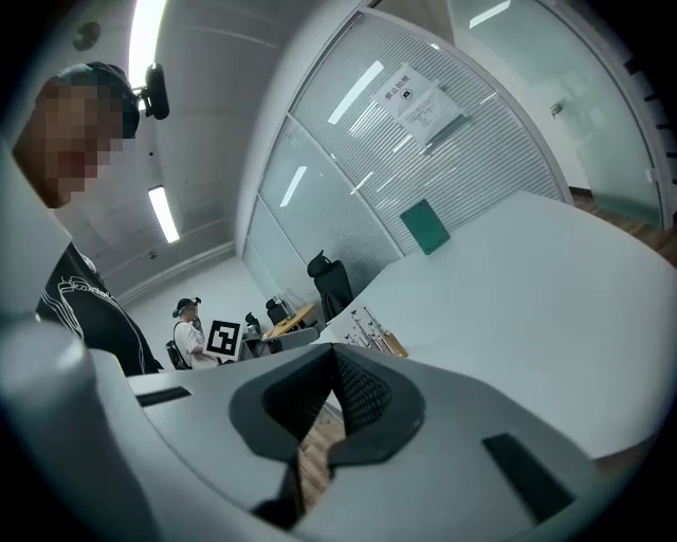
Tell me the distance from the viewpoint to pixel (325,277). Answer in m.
Maybe 1.468m.

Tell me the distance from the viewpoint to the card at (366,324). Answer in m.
Maybe 0.305m.

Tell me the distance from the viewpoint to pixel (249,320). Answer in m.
Maybe 3.275m.

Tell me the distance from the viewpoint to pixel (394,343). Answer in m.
Maybe 0.287m.

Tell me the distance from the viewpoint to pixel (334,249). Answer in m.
Maybe 1.594m.

